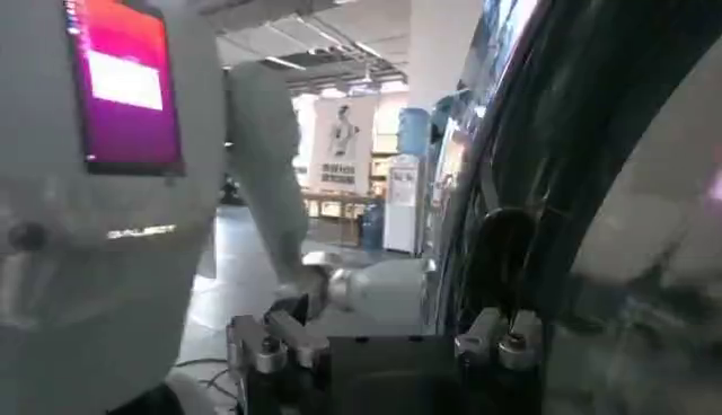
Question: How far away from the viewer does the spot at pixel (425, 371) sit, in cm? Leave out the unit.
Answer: 13.4

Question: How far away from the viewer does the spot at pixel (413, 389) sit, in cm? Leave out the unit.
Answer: 12.5

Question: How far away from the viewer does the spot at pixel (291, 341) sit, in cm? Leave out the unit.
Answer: 14.1

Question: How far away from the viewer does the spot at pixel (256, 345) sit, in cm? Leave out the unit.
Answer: 13.4

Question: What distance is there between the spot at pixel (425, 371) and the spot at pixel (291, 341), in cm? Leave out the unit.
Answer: 5.2

